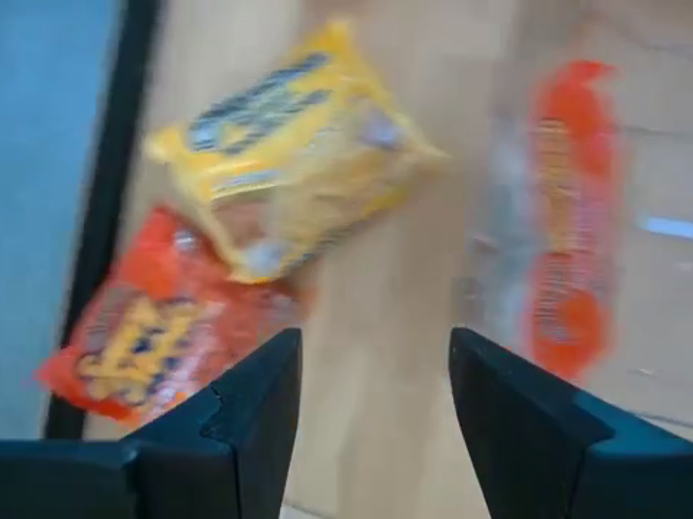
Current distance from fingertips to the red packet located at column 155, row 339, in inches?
approx 8.6 inches
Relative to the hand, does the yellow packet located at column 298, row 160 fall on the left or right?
Should be left.
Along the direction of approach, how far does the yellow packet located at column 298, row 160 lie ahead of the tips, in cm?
18.8 centimetres.
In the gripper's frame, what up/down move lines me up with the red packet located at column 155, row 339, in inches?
Shift 3.5 inches down.
